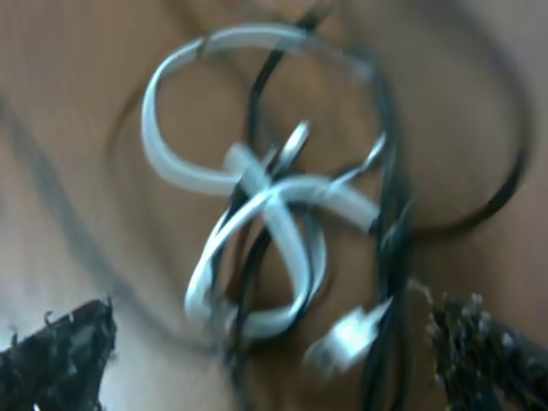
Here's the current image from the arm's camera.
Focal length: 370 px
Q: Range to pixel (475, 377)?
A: 8.4 cm.
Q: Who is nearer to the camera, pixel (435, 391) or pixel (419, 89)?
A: Pixel (435, 391).
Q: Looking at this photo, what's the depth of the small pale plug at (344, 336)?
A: 18.7 cm.
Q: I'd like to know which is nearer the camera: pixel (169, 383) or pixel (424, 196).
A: Pixel (169, 383).
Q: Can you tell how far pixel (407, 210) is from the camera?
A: 21.4 cm.
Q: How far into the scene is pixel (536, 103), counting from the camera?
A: 25.4 cm.
